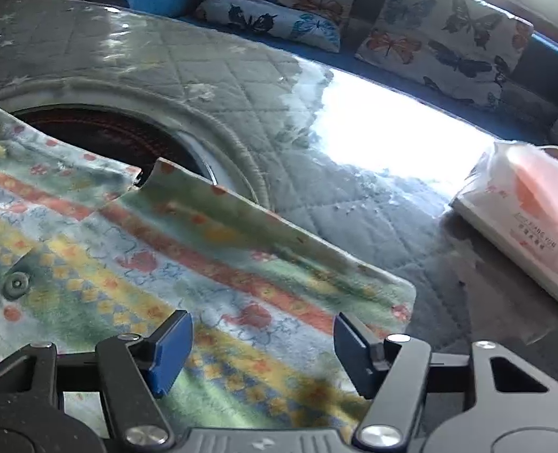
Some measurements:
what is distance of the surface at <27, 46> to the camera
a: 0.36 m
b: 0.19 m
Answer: a: 0.36 m
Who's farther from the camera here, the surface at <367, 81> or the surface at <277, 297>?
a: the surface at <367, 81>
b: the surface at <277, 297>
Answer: a: the surface at <367, 81>
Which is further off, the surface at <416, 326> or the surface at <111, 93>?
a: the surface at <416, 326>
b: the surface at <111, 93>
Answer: b: the surface at <111, 93>
